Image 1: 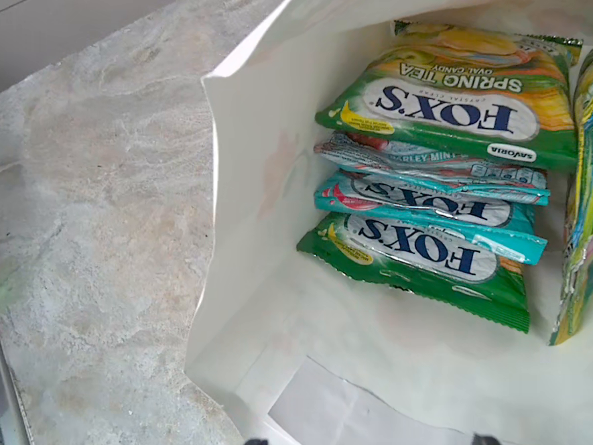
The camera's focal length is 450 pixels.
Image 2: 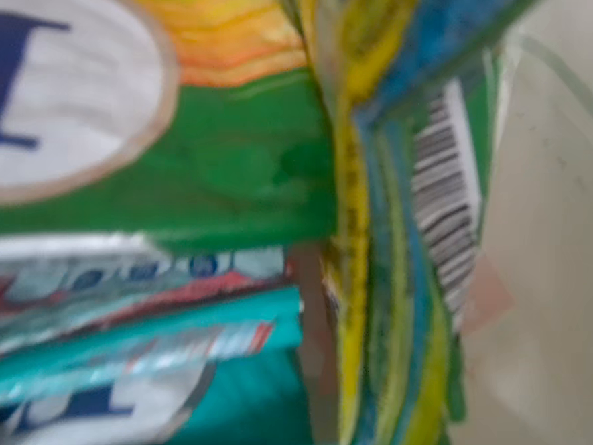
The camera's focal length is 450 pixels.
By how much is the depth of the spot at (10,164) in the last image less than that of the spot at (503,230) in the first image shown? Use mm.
152
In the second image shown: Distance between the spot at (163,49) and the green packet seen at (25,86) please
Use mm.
21
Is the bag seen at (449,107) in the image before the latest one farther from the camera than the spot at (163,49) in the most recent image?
yes
